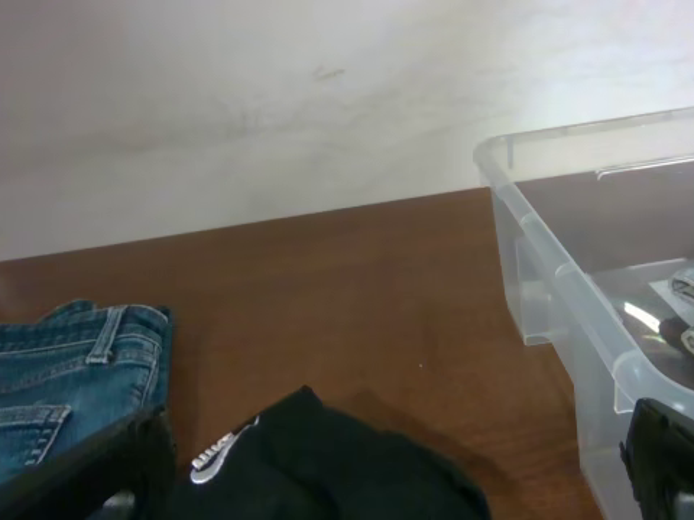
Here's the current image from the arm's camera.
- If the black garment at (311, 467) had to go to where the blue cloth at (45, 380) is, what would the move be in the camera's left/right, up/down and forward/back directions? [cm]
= 20.8 to the left, 2.0 up, 9.2 forward
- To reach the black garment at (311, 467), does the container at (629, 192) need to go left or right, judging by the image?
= left
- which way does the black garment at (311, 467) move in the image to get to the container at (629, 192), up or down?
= up
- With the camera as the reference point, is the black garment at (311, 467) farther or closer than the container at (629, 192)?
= closer
